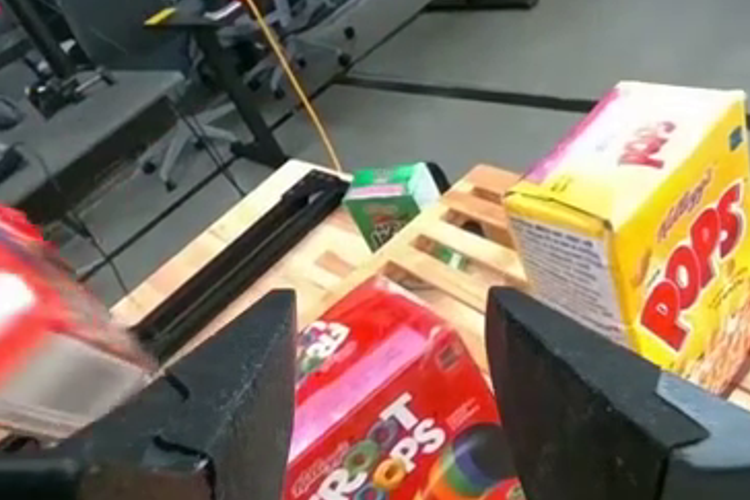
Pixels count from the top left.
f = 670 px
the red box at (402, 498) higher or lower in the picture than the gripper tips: Lower
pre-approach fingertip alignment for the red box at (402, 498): Right by 9 millimeters, down by 93 millimeters
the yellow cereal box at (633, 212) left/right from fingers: Right by 74 millimeters
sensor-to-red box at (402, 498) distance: 191 millimeters
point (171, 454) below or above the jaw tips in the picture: Below
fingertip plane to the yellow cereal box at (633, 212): 80 millimeters
